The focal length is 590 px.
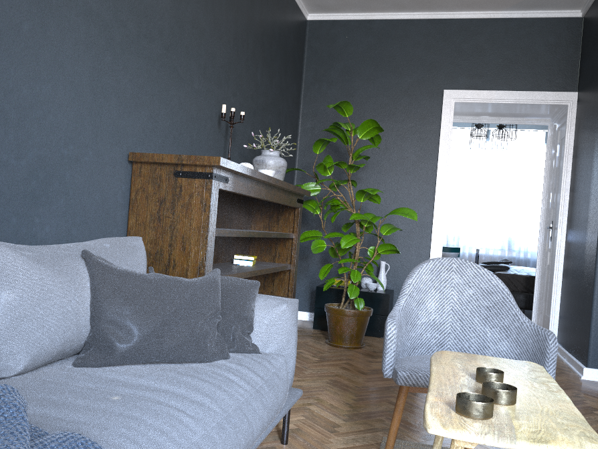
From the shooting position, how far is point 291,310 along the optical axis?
2342 mm

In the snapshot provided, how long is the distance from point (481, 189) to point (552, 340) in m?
8.40

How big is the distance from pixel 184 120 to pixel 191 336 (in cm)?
176

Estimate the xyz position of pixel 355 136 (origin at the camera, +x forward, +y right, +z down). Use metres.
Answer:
(5.76, 0.54, -0.85)

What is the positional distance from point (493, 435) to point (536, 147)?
9442 millimetres

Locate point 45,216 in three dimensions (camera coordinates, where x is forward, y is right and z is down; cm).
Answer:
(220, -95, -3)

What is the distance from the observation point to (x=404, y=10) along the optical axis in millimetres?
5600

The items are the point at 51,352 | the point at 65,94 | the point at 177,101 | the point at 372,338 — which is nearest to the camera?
the point at 51,352

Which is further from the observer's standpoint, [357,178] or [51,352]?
[357,178]

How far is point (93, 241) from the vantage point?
2.18m

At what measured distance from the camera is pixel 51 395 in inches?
56.5

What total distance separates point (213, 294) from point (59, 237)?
0.73 meters

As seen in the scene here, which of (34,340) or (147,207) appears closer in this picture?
(34,340)

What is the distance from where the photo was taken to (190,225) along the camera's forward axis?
2682 millimetres

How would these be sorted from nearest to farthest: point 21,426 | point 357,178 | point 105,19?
1. point 21,426
2. point 105,19
3. point 357,178

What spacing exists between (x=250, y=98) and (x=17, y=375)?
10.3 feet

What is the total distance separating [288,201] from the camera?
402 centimetres

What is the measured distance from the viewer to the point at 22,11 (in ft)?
6.56

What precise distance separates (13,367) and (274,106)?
149 inches

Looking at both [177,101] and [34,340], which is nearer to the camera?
[34,340]

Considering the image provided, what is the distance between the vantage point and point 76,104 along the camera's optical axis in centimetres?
233

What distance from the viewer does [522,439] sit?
1053 mm

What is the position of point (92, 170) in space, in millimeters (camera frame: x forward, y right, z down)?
(2475, -868, -228)
